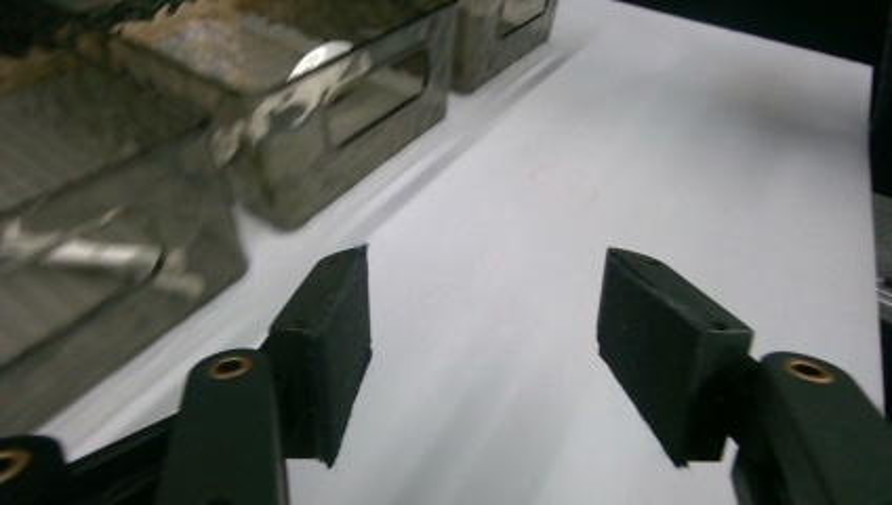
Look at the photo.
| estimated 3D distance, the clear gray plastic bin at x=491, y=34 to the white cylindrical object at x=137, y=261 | 260 millimeters |
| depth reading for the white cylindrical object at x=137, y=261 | 187 millimeters |
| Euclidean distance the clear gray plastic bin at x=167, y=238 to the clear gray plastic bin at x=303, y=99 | 77 millimeters |
